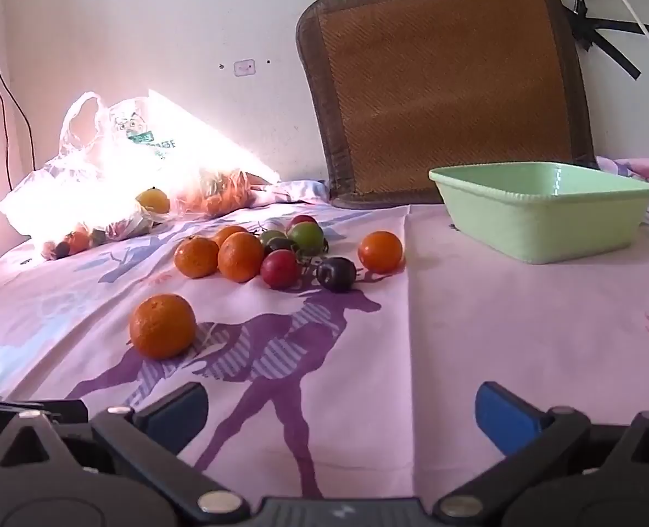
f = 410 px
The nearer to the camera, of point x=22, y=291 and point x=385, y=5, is point x=22, y=291.
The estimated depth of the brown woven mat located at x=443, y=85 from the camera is 502 millimetres.
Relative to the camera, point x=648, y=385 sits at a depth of 140 millimetres.
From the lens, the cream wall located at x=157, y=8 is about 548 millimetres away.
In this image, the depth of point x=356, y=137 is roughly 563 millimetres.
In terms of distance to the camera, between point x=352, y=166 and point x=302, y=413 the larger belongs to point x=352, y=166.
